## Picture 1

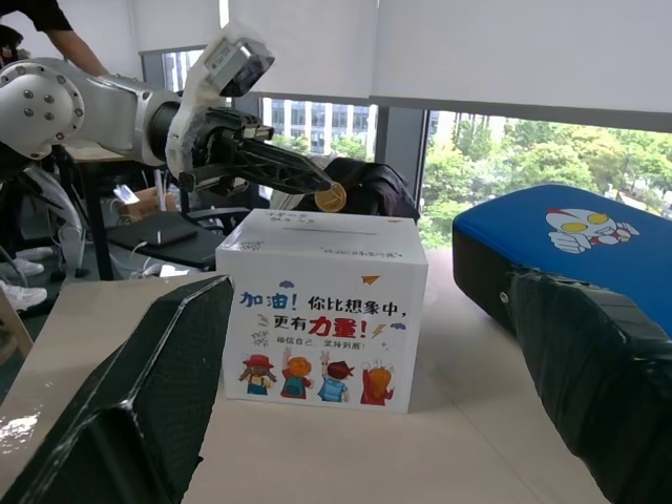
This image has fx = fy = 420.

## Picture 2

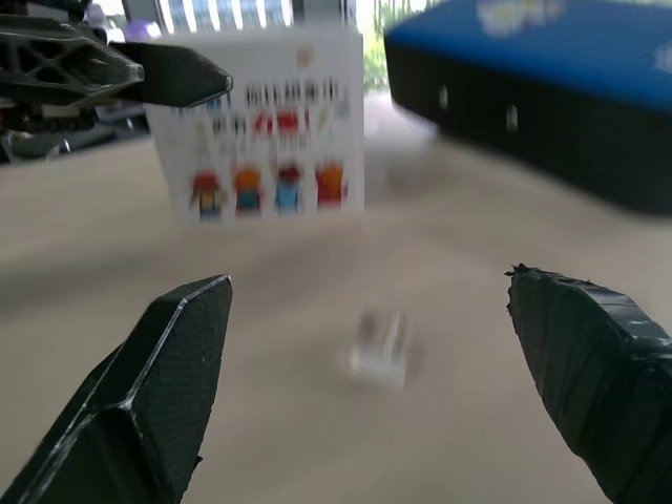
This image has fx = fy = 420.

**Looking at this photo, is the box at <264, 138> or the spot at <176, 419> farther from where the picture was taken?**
It's the box at <264, 138>.

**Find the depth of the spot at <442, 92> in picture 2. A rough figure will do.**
The camera is 43 cm from the spot at <442, 92> in picture 2.

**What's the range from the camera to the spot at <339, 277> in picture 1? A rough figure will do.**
About 32 cm from the camera.

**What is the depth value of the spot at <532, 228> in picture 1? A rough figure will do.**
Depth: 45 cm.

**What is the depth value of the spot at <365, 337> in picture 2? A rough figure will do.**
Looks like 22 cm.

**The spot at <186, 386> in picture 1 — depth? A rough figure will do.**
Approximately 7 cm.

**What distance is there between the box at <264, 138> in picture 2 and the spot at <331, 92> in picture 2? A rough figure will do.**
I'd say 6 cm.

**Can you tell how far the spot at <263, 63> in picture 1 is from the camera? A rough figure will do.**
Close to 30 cm.

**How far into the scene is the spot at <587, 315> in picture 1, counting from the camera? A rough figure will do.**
That's 7 cm.

